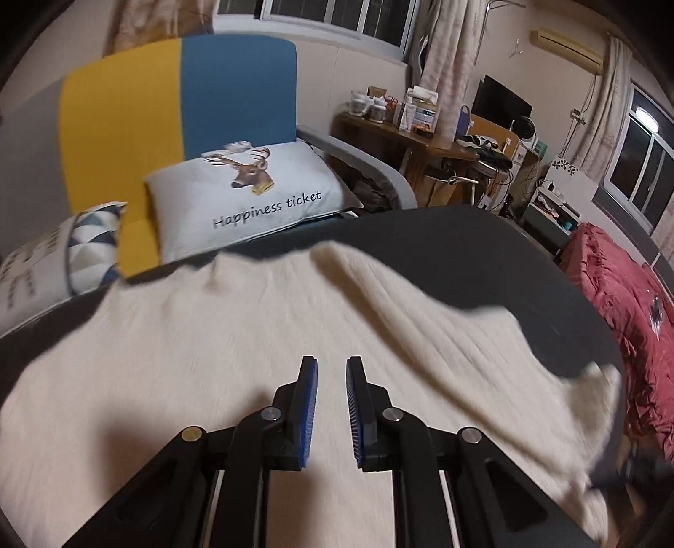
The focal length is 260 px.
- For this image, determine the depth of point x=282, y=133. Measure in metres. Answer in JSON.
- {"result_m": 0.70}
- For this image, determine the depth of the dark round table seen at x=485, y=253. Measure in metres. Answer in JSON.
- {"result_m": 0.37}
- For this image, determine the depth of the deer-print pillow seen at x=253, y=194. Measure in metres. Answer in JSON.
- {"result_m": 0.54}
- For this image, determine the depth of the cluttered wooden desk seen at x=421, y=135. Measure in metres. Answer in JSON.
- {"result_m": 0.94}
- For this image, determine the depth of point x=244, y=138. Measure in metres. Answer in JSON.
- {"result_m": 0.64}
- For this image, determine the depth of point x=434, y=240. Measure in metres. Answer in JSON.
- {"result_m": 0.36}
